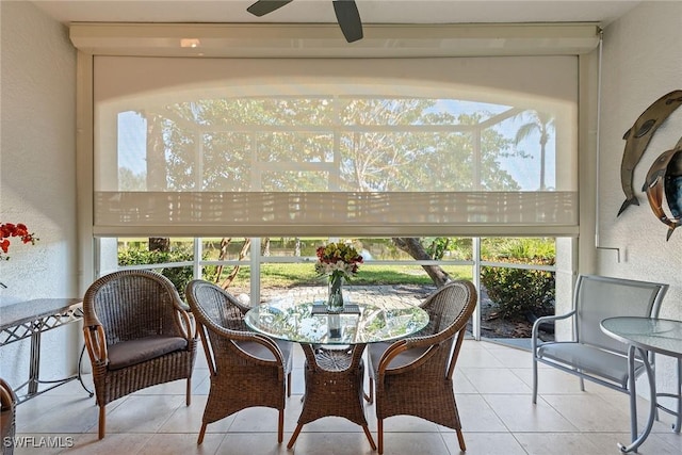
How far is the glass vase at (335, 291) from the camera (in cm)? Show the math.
Opposite edges: (335, 275), (335, 312)
Physical size ≈ 26.2 cm
Apparent size = 312 - 275 = 37 px
Focal length ≈ 320 px
Depth = focal length × physical size / apparent size = 320 × 26.2 / 37 = 226.6 cm
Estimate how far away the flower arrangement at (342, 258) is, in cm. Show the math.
Opposite edges: (316, 261), (363, 261)
Physical size ≈ 32.5 cm
Apparent size = 363 - 316 = 47 px
Depth = focal length × physical size / apparent size = 320 × 32.5 / 47 = 221.3 cm
